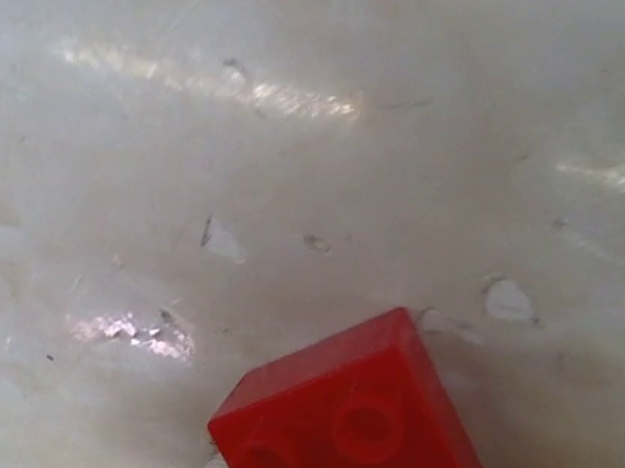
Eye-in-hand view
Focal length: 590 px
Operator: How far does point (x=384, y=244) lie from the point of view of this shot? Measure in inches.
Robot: 3.7 in.
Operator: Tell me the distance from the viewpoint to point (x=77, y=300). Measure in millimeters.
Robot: 108 mm.
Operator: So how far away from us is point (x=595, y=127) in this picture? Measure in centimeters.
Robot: 8.5 cm.
